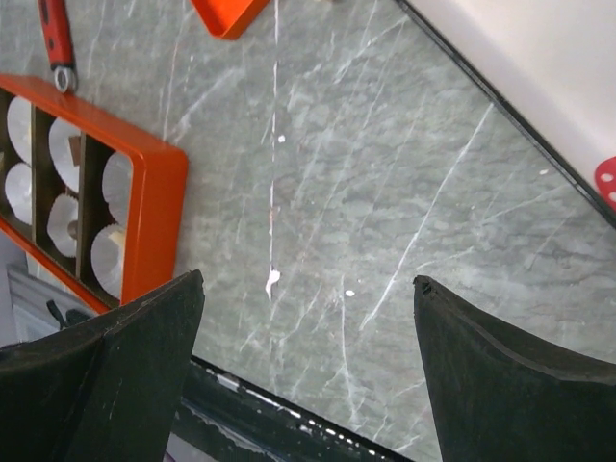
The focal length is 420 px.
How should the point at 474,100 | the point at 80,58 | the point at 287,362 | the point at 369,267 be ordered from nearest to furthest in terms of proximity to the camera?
the point at 474,100 < the point at 369,267 < the point at 287,362 < the point at 80,58

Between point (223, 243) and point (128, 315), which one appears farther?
point (223, 243)

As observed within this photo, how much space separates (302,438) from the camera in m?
0.416

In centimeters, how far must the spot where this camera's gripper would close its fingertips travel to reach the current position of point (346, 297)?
21.0

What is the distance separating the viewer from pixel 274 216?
1.243 feet

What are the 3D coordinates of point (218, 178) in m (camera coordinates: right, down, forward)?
(-0.086, -0.051, 0.409)

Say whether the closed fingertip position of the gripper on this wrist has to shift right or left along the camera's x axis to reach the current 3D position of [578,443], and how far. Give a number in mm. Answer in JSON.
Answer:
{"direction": "right", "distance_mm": 38}

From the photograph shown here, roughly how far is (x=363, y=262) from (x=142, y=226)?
222 millimetres

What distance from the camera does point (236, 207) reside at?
404 millimetres

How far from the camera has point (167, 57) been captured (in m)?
0.414

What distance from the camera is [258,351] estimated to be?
1.401 feet

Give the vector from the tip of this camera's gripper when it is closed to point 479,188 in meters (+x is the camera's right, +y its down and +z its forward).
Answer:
(0.116, -0.047, 0.126)

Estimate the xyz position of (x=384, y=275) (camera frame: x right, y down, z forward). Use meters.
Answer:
(0.061, 0.035, 0.329)

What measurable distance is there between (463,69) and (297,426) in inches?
13.92

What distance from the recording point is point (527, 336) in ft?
0.288

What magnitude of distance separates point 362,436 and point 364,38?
33.4 cm

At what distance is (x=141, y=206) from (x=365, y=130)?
0.226 metres

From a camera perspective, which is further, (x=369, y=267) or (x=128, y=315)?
(x=369, y=267)

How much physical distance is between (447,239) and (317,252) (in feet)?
0.371

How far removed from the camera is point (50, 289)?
66.1 cm

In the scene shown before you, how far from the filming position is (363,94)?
308mm

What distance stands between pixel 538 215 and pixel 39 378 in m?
0.272

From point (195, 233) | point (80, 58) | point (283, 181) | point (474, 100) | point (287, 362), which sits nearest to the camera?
point (474, 100)

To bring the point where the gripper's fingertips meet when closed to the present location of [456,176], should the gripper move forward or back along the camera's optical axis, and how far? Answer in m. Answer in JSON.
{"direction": "forward", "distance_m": 0.133}

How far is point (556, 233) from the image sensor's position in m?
0.255

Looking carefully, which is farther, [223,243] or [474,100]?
[223,243]

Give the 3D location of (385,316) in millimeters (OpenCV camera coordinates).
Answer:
(63, 69, 337)
